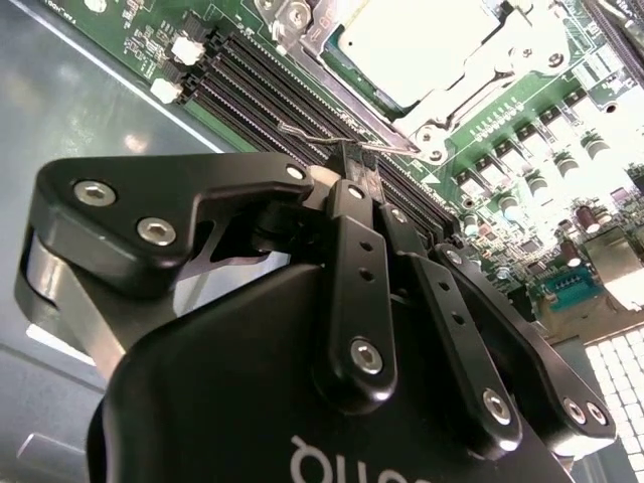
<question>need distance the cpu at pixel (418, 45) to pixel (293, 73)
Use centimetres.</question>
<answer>5.1cm</answer>
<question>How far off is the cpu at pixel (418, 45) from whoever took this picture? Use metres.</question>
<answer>0.145m</answer>
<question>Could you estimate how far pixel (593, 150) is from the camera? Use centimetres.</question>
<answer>16.4cm</answer>
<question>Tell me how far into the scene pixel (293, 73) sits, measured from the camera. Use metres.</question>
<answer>0.165m</answer>
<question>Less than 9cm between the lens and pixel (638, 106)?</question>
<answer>no</answer>
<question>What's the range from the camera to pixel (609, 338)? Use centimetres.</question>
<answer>19.2cm</answer>
